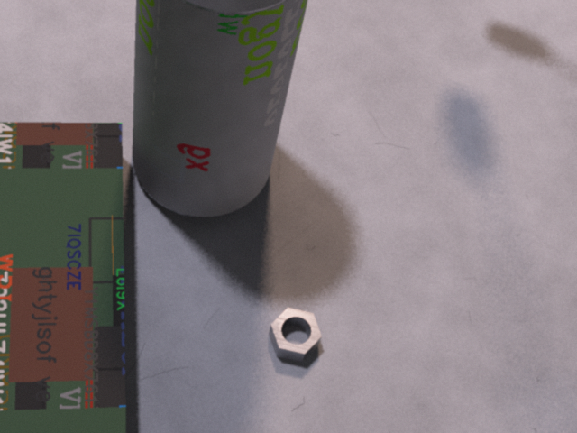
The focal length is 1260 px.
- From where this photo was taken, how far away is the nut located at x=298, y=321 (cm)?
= 45.3
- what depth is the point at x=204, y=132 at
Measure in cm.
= 41.5
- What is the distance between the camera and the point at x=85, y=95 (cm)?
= 49.2
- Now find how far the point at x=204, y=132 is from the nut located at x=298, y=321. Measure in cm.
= 8.2
